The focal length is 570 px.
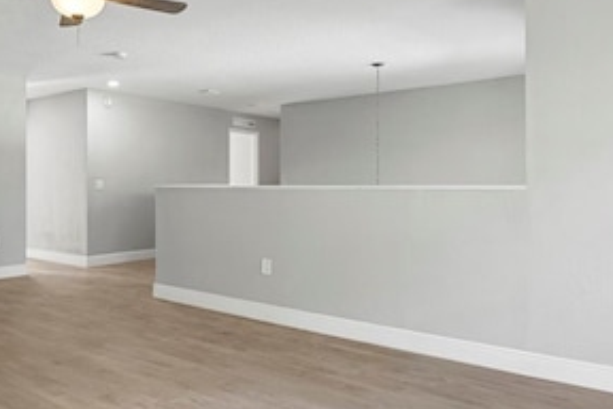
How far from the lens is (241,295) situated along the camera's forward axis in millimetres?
5189

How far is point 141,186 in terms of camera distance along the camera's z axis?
340 inches

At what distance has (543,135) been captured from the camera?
12.2 feet

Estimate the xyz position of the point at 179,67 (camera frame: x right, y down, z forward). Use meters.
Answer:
(-1.50, -1.60, 6.41)

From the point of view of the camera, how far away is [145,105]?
28.4 feet

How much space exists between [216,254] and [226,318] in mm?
645

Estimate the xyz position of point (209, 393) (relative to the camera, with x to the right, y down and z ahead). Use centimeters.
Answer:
(-57, 105, 319)

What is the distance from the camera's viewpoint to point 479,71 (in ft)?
24.6

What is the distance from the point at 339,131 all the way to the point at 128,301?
4.92 m

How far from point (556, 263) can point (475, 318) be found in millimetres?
607

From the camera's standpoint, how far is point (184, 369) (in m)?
3.57

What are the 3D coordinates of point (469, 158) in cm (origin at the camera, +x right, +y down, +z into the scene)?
(207, -64, 829)

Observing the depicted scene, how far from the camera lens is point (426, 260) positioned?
4.22 metres

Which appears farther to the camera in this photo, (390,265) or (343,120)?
(343,120)

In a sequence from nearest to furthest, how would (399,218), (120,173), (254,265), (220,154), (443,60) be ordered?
1. (399,218)
2. (254,265)
3. (443,60)
4. (120,173)
5. (220,154)

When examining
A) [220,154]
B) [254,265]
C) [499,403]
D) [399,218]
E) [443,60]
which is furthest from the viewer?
[220,154]

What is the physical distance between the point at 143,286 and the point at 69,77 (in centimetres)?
287

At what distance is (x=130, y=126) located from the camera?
8390 mm

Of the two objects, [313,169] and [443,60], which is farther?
[313,169]

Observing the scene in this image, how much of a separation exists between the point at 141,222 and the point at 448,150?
4.59 meters

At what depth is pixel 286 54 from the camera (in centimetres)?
607

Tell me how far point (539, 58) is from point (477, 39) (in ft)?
7.27

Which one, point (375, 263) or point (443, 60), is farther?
point (443, 60)
